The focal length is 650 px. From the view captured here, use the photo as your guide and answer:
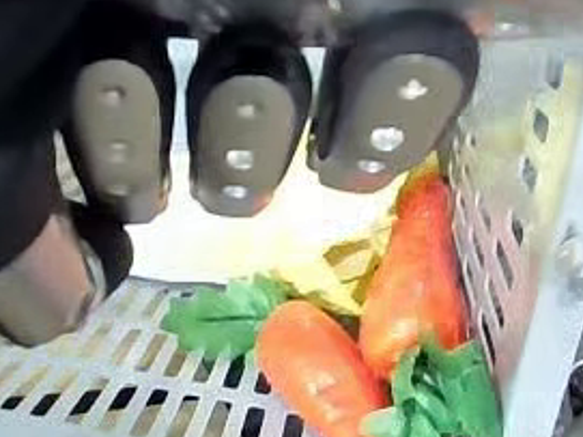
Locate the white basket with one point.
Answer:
(106, 405)

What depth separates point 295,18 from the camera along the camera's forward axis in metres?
0.084

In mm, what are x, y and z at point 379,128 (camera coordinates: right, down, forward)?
(12, -12, 96)

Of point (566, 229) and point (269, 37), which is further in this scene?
point (566, 229)

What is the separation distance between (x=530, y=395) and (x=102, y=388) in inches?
7.67

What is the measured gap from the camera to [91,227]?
10.3cm

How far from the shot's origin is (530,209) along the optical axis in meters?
0.187

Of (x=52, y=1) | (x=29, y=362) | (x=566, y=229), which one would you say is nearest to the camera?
(x=52, y=1)

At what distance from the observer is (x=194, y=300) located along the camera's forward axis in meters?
0.339

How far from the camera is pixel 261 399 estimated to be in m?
0.304

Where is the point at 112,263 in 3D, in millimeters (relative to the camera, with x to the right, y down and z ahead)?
(-31, 8, 110)

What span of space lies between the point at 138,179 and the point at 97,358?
0.231m

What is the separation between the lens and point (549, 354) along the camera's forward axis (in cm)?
17.3

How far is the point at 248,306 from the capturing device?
33.2 cm

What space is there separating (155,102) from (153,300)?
0.273 metres

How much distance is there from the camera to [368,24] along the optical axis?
0.281 ft

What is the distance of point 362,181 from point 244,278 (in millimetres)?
240
